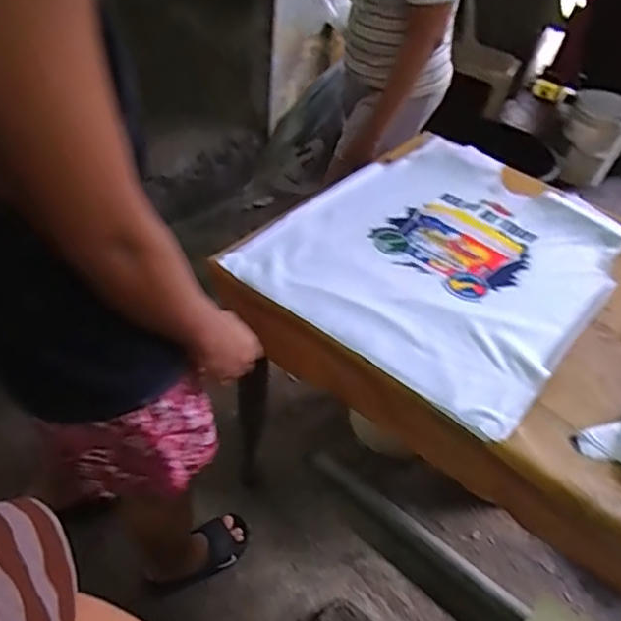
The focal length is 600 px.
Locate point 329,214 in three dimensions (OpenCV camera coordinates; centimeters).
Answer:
(3.5, -18.4, 119.7)

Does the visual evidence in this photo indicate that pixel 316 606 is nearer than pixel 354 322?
No

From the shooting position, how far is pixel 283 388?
1769 mm

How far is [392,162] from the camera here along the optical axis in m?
1.371

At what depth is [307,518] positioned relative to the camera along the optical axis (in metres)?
1.578

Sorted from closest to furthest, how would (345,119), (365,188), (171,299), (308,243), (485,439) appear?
(171,299) < (485,439) < (308,243) < (365,188) < (345,119)

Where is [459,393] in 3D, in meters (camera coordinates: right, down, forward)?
(0.216, 0.123, 0.891)

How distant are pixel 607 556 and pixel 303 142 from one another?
5.288 feet

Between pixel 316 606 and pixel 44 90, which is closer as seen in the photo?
pixel 44 90

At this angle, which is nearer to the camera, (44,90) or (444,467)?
(44,90)

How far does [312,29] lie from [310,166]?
0.686 metres

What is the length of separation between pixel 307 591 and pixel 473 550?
0.437m

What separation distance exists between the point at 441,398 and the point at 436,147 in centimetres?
75.0

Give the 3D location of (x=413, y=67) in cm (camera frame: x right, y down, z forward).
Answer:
(25.7, -61.4, 161.5)

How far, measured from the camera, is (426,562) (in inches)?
58.01

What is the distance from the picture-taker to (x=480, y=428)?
0.860m

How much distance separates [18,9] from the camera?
1.868ft

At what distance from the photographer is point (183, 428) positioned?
2.633 ft

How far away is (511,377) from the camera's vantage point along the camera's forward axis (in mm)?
936

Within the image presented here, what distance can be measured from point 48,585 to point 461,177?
4.111ft

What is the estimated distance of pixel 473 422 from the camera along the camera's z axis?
0.864 meters

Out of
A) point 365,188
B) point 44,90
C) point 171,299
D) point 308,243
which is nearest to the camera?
point 171,299

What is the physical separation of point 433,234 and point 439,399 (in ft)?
1.403
